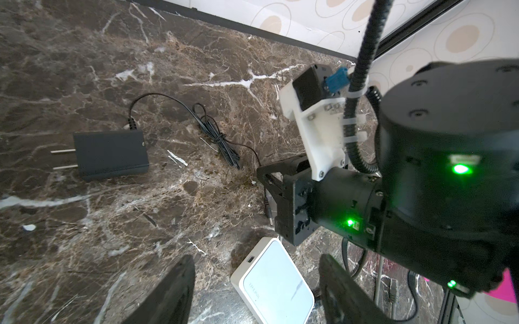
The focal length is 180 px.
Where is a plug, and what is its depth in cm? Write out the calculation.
Location: (110, 153)
Edge pixels: (96, 132), (102, 178)
Size in the image = √((102 − 96)² + (178 − 132)²) = 46 px
Actual size ≈ 3.7 cm
Depth = focal length × actual size / size in the image = 180 × 3.7 / 46 = 14.5 cm
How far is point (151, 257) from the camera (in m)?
0.17
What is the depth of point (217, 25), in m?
0.29
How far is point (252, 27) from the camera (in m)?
0.36
